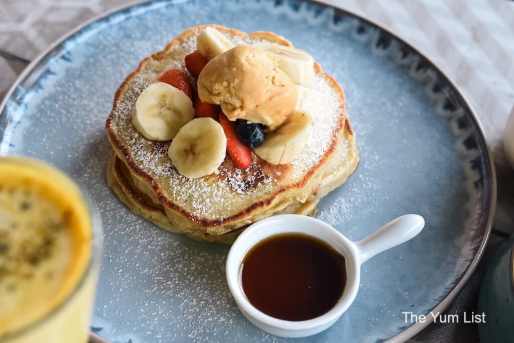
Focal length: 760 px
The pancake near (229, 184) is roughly 13.5 centimeters across.
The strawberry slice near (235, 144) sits 41.3 centimeters from the camera.
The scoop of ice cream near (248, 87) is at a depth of 39.6 centimeters.
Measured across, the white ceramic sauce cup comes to 6.0 centimeters.
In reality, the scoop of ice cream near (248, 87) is 5.2 centimeters wide.
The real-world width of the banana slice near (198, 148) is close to 3.4 centimeters.
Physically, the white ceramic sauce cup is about 10.7 centimeters in length.
